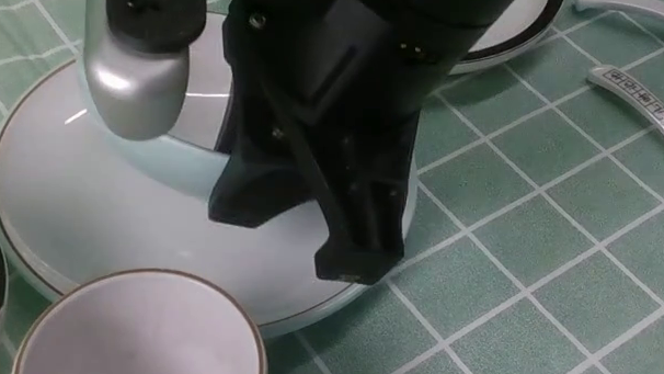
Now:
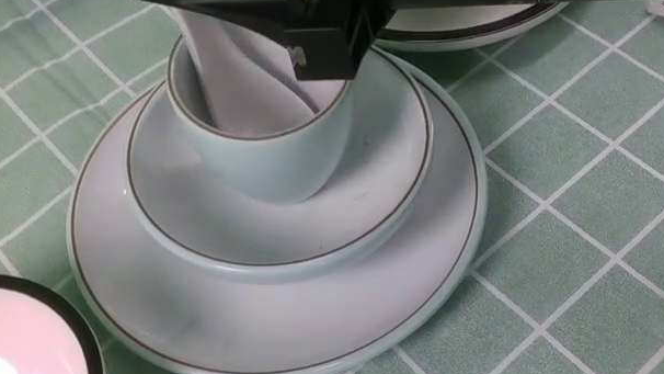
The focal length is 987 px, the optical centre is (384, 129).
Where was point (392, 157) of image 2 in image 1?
hidden
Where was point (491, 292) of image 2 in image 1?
[401, 301]
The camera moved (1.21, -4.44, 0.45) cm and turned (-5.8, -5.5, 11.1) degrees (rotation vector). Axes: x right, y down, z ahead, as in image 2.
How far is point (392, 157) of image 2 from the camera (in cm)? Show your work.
Match in image 1: hidden, so can't triangulate
Estimated depth ≈ 42.4 cm
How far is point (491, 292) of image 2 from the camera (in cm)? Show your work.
Match in image 1: (401, 301)
Lens distortion: small
With the camera's turn undone = (401, 301) rotated by (5.8, 5.5, -11.1) degrees = (518, 185)
Disparity in y = 185 - 292 = -107 px
Pixels from centre = 185 - 129 = 56 px
Depth = (focal length × move down - pixels from centre × move ahead) / disparity = (987 × (-4.44) - 56 × 0.45) / (-107) = (-4382.28 - 25.2) / (-107) = -4407.48 / (-107) = 41.2 cm
